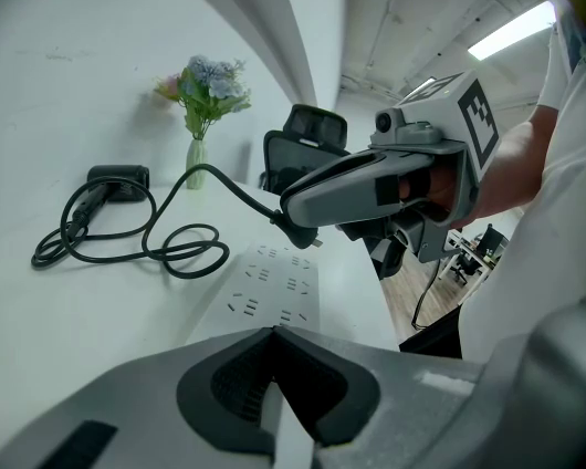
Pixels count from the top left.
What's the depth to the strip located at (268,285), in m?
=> 0.153 m
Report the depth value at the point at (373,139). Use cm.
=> 15.2 cm
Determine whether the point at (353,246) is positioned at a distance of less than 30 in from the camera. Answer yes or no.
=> yes
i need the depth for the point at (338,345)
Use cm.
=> 8.1 cm
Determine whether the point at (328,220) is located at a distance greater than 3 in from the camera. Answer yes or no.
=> yes
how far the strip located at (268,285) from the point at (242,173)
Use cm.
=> 92.6 cm
